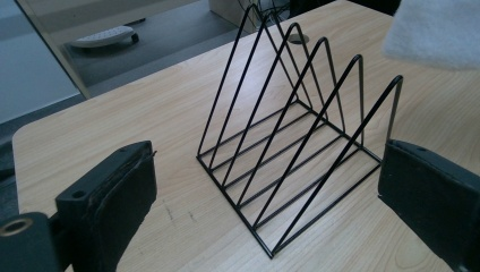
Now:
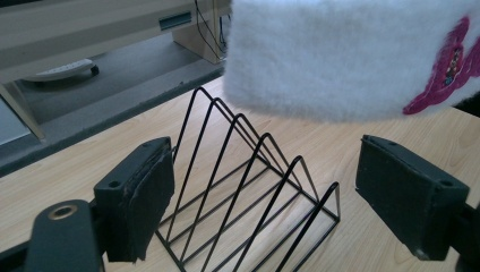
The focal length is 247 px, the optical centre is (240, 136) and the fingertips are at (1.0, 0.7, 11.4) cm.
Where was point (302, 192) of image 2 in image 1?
[345, 135]
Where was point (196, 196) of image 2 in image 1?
[236, 133]
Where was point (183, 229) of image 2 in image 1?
[224, 160]
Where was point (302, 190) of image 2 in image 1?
[345, 134]
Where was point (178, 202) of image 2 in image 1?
[220, 137]
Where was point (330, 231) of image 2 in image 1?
[372, 172]
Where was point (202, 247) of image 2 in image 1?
[241, 177]
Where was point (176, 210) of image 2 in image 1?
[218, 143]
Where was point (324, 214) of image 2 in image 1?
[367, 157]
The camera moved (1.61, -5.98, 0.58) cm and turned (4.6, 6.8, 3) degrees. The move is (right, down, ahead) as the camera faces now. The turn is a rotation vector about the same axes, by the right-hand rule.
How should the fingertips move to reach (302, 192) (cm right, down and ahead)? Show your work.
In image 1: (345, 135)
Lens distortion: small
Corrected for the turn = (345, 135) rotated by (-4.6, -6.8, -3) degrees = (312, 150)
Parallax in y = 150 - 192 = -42 px
Pixels from centre = 150 - 136 = 14 px
Depth = (focal length · move down - pixels from centre · move ahead) / parallax = (247 · (-5.98) - 14 · 0.58) / (-42) = (-1477.06 - 8.12) / (-42) = -1485.18 / (-42) = 35.4 cm
Right of the camera = (x - centre x) · depth / focal length = (302 - 240) · 35.4 / 247 = 8.9 cm
Down from the camera = (y - centre y) · depth / focal length = (192 - 136) · 35.4 / 247 = 8.0 cm
Offset = (right, down, depth) - fingertips = (8.9, 8.0, 35.4) - (1.0, 0.7, 11.4) = (7.9, 7.3, 24.0) cm
Would the fingertips close on that exact spot? no
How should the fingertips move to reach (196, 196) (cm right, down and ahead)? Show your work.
In image 1: (236, 133)
Lens distortion: small
Corrected for the turn = (236, 133) rotated by (-4.6, -6.8, -3) degrees = (207, 154)
Parallax in y = 154 - 196 = -42 px
Pixels from centre = 154 - 136 = 18 px
Depth = (focal length · move down - pixels from centre · move ahead) / parallax = (247 · (-5.98) - 18 · 0.58) / (-42) = (-1477.06 - 10.44) / (-42) = -1487.5 / (-42) = 35.4 cm
Right of the camera = (x - centre x) · depth / focal length = (196 - 240) · 35.4 / 247 = -6.3 cm
Down from the camera = (y - centre y) · depth / focal length = (196 - 136) · 35.4 / 247 = 8.6 cm
Offset = (right, down, depth) - fingertips = (-6.3, 8.6, 35.4) - (1.0, 0.7, 11.4) = (-7.3, 7.9, 24.0) cm
Would the fingertips close on that exact spot? no
